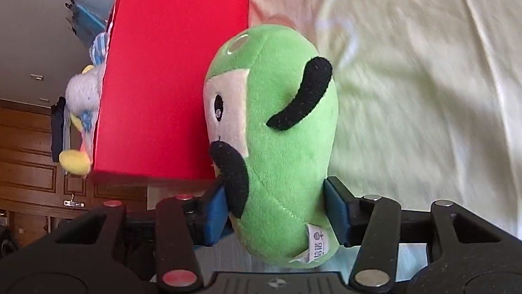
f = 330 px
**From end to end, how long is the toy at [278, 143] in inches?**
4.1in.

**In the real world, how wide is the toy at [278, 143] in inches?**
2.0in.

**I want the one farther from the camera, the box at [173, 81] or the wooden door at [14, 160].**
The wooden door.

**Distance from the box at [173, 81] to the toy at [278, 143] in inches?**
6.3in.

**Distance of the toy at [278, 143] from the lens in inches?**
4.9in.

